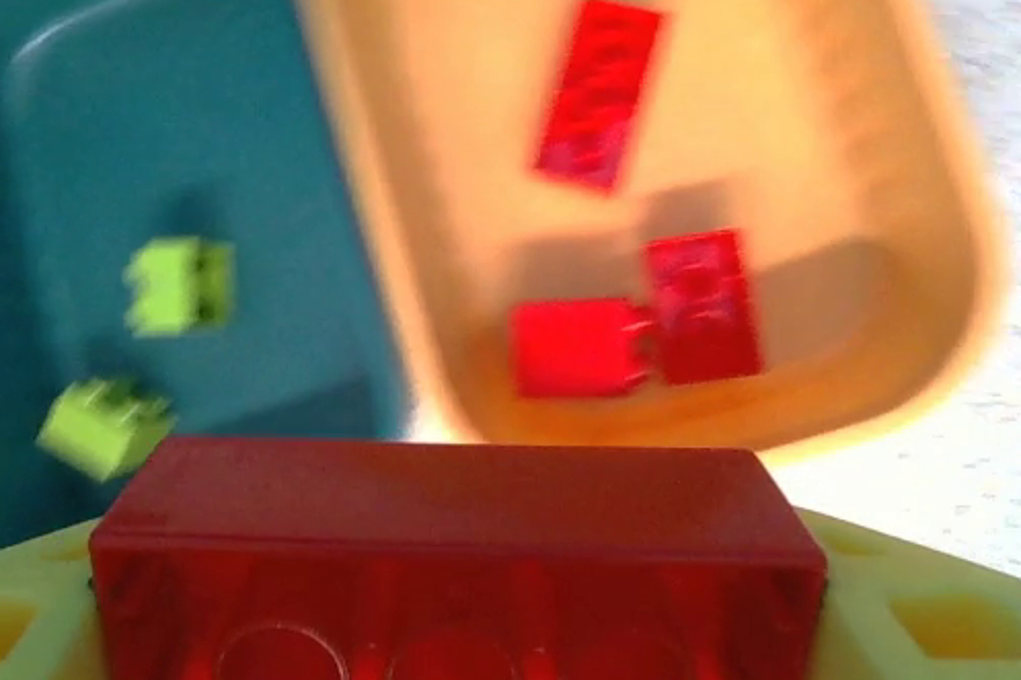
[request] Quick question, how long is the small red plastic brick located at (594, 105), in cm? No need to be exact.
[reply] roughly 6 centimetres
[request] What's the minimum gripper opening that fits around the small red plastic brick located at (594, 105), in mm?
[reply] roughly 27 millimetres
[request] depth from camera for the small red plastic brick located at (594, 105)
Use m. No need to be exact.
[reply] roughly 0.27 metres
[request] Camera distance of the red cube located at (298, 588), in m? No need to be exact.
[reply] roughly 0.07 metres
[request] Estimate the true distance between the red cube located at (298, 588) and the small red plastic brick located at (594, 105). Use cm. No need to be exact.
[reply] roughly 23 centimetres
